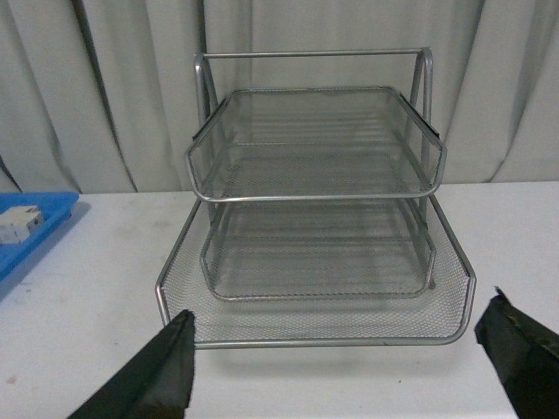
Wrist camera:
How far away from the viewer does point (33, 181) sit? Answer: approx. 76.3 cm
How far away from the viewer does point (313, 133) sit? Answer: approx. 69.4 cm
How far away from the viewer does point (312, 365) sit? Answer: approx. 40.6 cm
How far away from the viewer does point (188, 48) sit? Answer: approx. 61.8 cm
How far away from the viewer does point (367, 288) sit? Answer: approx. 50.6 cm
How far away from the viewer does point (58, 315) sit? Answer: approx. 49.2 cm
